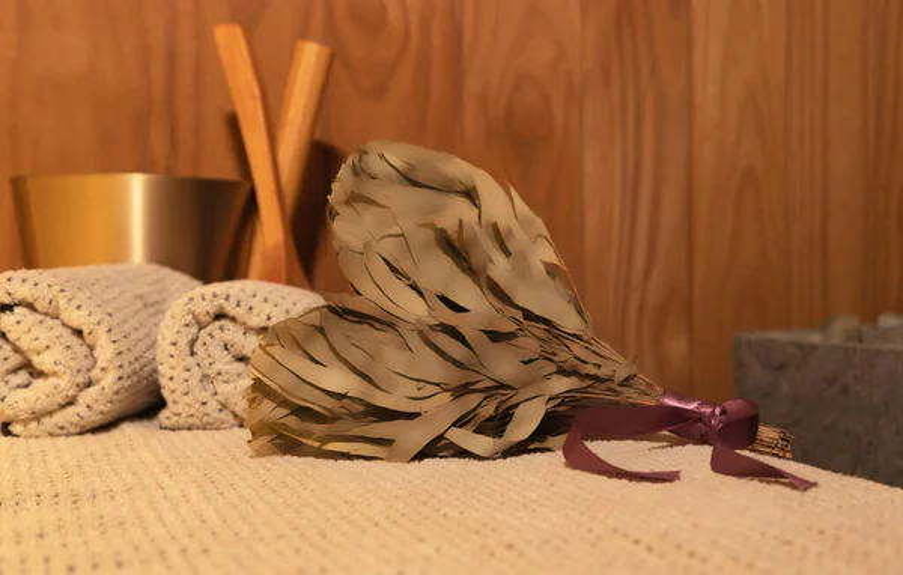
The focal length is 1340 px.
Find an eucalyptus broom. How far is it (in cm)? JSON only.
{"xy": [437, 327], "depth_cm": 110.0}
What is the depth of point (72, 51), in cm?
148.4
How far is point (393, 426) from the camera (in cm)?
106.4
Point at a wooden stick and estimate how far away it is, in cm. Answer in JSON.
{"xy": [259, 157], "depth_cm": 143.2}
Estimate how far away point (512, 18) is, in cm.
163.6
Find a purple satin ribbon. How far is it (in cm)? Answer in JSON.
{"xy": [681, 423], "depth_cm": 107.8}
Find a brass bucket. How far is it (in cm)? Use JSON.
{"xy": [131, 222], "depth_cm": 135.5}
